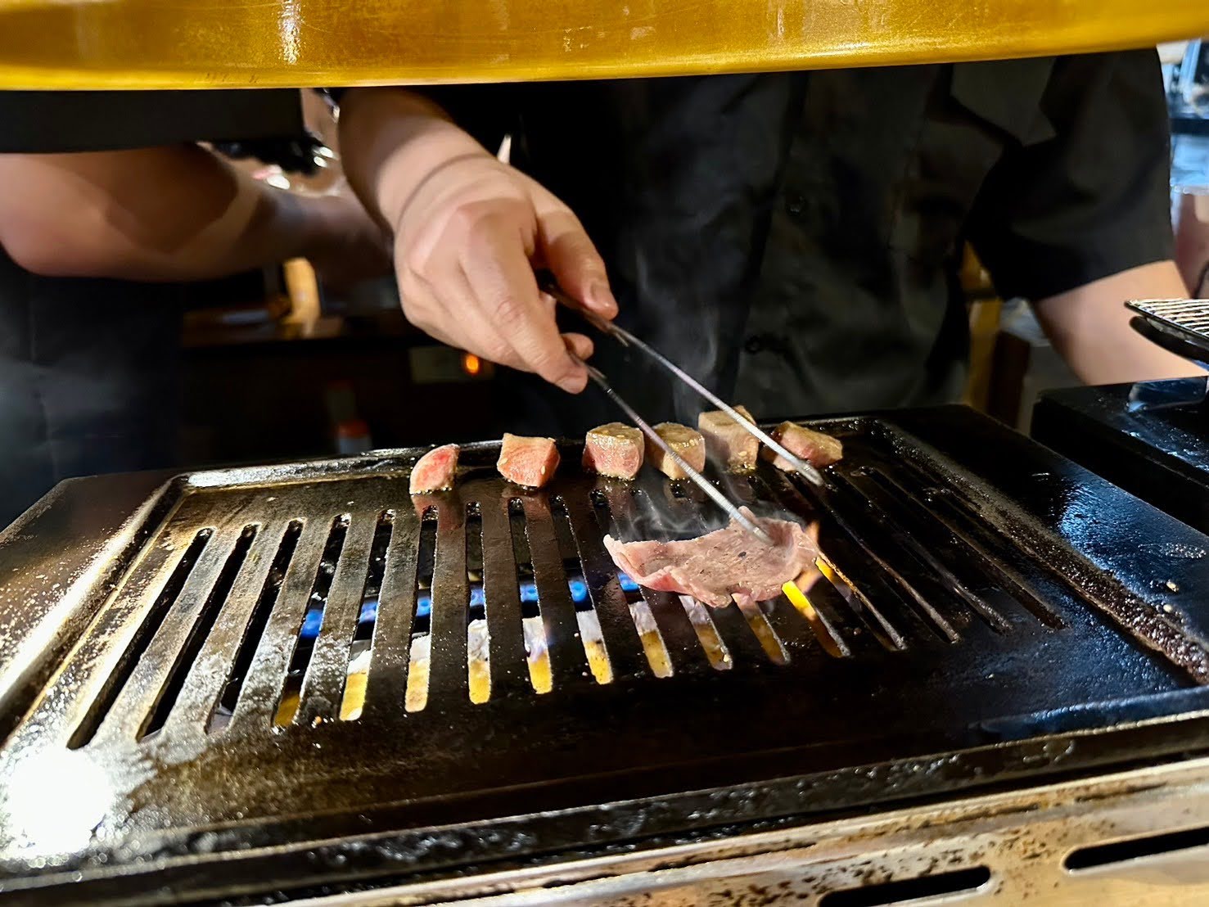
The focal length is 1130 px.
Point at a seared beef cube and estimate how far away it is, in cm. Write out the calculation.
Location: (804, 446)
Endpoints: (765, 448), (843, 451)
Span in the image = sqrt((843 - 765)**2 + (451 - 448)**2) = 78 px
Physical span ~ 4.2 cm
Depth = focal length * physical span / span in the image = 1130 * 4.2 / 78 = 60.8 cm
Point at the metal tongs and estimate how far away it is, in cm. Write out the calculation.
Location: (696, 387)
Endpoints: (539, 278), (770, 539)
Span in the image = sqrt((770 - 539)**2 + (539 - 278)**2) = 349 px
Physical span ~ 18.6 cm
Depth = focal length * physical span / span in the image = 1130 * 18.6 / 349 = 60.2 cm
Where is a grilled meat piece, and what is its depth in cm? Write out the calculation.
Location: (721, 561)
Endpoints: (619, 566), (818, 554)
Span in the image = sqrt((818 - 619)**2 + (566 - 554)**2) = 199 px
Physical span ~ 9.0 cm
Depth = focal length * physical span / span in the image = 1130 * 9.0 / 199 = 51.1 cm
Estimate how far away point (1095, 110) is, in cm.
78.8
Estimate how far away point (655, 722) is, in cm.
42.1
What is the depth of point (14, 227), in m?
0.700
